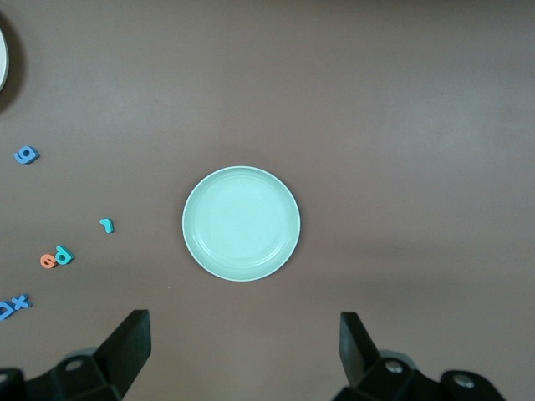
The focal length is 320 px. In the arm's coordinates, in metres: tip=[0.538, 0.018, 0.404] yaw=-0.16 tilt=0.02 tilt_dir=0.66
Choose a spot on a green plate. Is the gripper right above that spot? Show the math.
Green plate: at (241, 223)
Where the gripper would land: (257, 213)
Error right in the image ≈ -0.030 m
Error up in the image ≈ -0.018 m
Image right, in the arm's axes = (cos(yaw), sin(yaw)) = (cos(-0.16), sin(-0.16)) = (0.987, -0.159)
Image up, in the arm's axes = (-sin(yaw), cos(yaw)) = (0.159, 0.987)
Move = error right × image right + error up × image up = -0.030 × (0.987, -0.159) + (-0.018) × (0.159, 0.987) = (-0.032, -0.013) m
Target = tip + move = (0.538, 0.018) + (-0.032, -0.013) = (0.506, 0.005) m
Length of the move = √((-0.032)² + (-0.013)²) = 0.035 m
Lined up (within 0.02 m)? 0.035 ≥ 0.02, so no
